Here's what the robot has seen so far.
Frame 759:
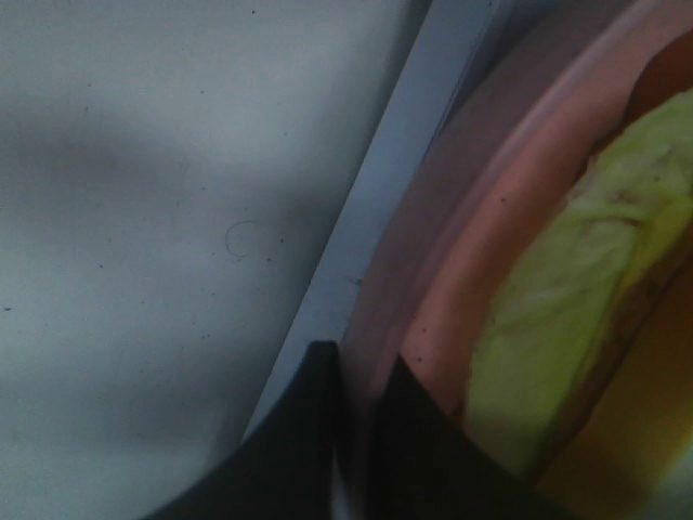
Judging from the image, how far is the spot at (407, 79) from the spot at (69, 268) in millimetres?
~116 millimetres

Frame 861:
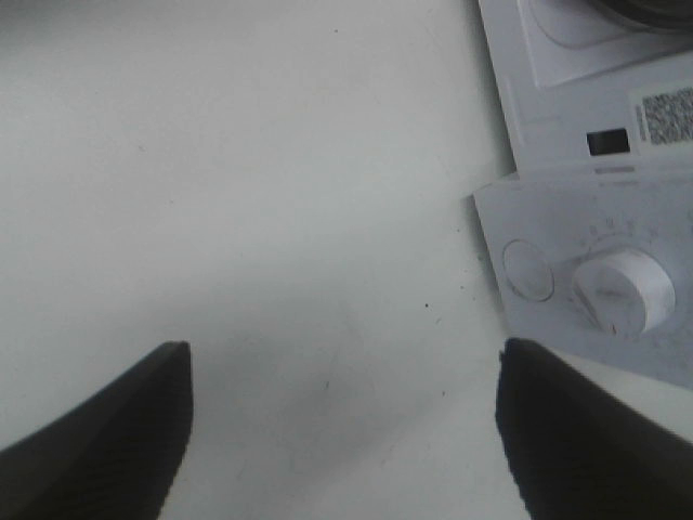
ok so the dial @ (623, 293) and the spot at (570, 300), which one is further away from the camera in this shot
The spot at (570, 300)

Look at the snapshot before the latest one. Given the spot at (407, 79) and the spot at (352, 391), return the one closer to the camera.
The spot at (352, 391)

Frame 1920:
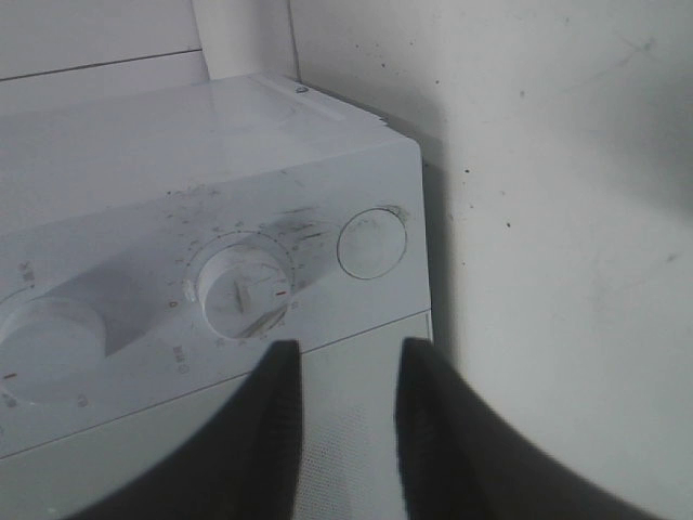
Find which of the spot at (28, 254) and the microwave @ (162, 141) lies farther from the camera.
The microwave @ (162, 141)

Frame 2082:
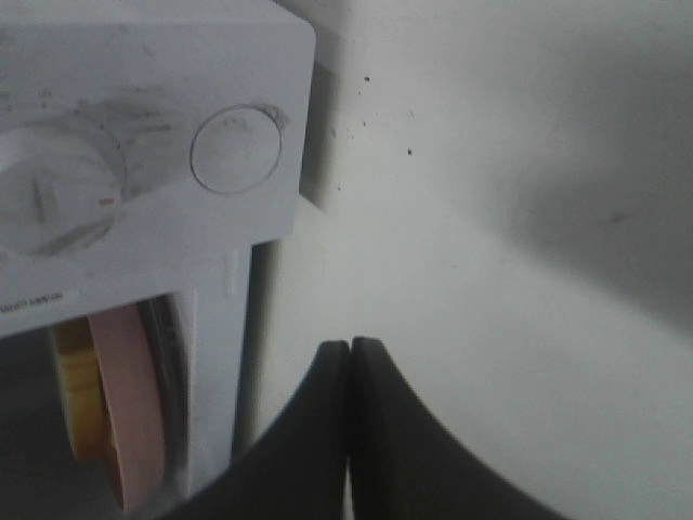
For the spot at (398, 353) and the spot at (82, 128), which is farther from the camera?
The spot at (398, 353)

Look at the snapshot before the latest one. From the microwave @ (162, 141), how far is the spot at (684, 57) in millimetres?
~242 millimetres

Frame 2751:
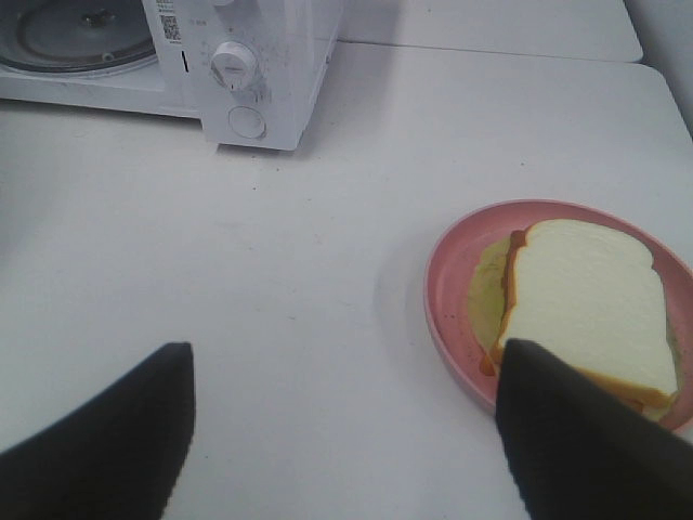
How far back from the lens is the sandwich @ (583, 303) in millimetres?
~364 millimetres

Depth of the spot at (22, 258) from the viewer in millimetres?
~458 millimetres

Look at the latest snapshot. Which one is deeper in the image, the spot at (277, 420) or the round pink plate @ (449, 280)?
The round pink plate @ (449, 280)

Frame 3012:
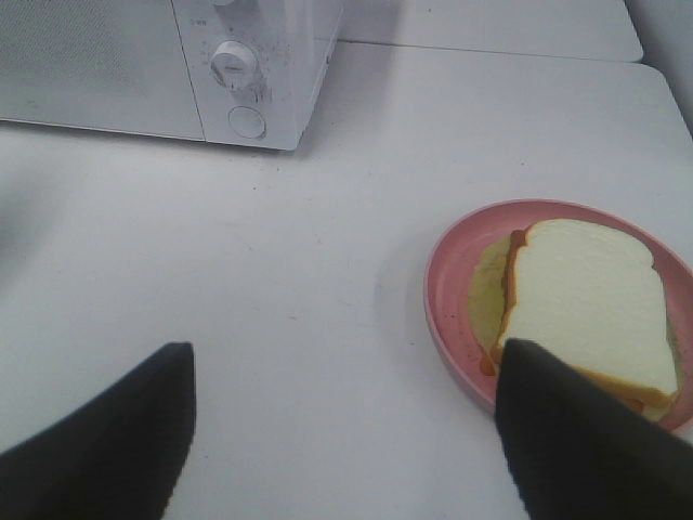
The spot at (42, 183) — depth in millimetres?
~520 millimetres

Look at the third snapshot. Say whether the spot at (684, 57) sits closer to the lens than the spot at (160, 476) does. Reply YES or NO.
NO

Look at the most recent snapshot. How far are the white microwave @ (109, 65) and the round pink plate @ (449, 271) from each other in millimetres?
~353 millimetres

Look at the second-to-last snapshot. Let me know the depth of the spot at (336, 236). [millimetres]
~474 millimetres

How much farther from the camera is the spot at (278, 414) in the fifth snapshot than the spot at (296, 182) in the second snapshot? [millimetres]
83 millimetres

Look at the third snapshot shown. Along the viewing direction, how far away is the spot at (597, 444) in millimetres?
~204 millimetres

